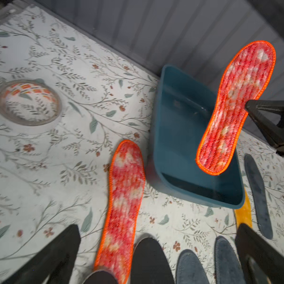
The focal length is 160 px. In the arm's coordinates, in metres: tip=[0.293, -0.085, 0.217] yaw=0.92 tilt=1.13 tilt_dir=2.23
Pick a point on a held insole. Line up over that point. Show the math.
Held insole: pixel (234, 108)
Spot straight below the gripper: (92, 246)
Offset right in the picture ≈ 0.153 m
Offset up in the picture ≈ 0.179 m
Picture right, in the arm's axes = (cos(yaw), sin(yaw)) = (cos(0.92), sin(0.92)) = (0.606, 0.796)
Picture up, in the arm's axes = (-sin(yaw), cos(yaw)) = (-0.796, 0.606)
Move = offset right × picture right + offset up × picture up = 0.153 × (0.606, 0.796) + 0.179 × (-0.796, 0.606) = (-0.050, 0.230) m
New position = tip + move = (0.293, -0.085) + (-0.050, 0.230) = (0.243, 0.145) m
Distance to move = √((-0.050)² + 0.230²) = 0.235 m
Lined up before the move (within 0.02 m)? 0.235 ≥ 0.02, so no
